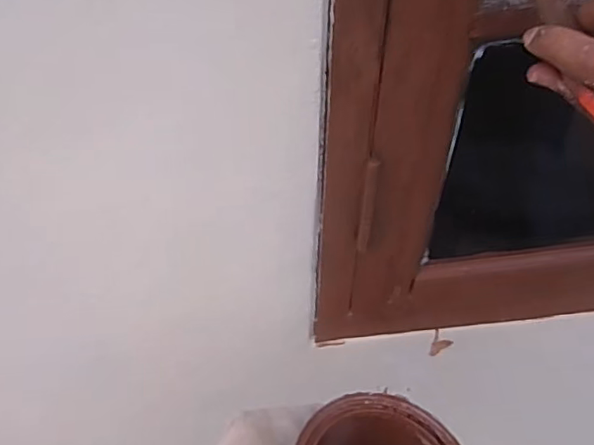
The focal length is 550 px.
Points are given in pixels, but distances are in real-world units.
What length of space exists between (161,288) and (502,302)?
713 millimetres

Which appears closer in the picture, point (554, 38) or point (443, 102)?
point (554, 38)

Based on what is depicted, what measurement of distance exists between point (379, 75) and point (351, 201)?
4.80 inches

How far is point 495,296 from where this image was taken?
0.625 m

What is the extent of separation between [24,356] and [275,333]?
19.63 inches

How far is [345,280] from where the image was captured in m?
0.564

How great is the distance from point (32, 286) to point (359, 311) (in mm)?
764

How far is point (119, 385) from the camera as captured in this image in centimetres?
114.6

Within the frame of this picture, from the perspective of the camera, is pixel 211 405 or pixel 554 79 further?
pixel 211 405

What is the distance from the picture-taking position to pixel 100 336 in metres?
1.127

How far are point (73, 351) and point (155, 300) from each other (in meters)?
0.188

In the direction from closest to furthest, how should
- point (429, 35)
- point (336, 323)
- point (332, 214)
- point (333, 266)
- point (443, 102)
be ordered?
1. point (429, 35)
2. point (443, 102)
3. point (332, 214)
4. point (333, 266)
5. point (336, 323)

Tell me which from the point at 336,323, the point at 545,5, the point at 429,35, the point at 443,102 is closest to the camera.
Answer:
the point at 545,5

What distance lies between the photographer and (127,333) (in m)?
1.130

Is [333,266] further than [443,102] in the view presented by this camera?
Yes

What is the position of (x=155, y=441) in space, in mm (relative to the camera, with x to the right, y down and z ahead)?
(-296, 451, 1187)

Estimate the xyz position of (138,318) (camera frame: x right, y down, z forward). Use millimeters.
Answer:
(-321, 191, 1127)

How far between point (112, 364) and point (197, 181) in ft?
1.353

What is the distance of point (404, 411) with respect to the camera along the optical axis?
1.191 ft

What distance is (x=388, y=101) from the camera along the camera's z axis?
413 mm

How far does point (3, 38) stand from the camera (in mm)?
948

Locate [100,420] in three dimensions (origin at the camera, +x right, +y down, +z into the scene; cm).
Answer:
(-39.8, 39.5, 114.7)

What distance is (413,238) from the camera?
539 mm
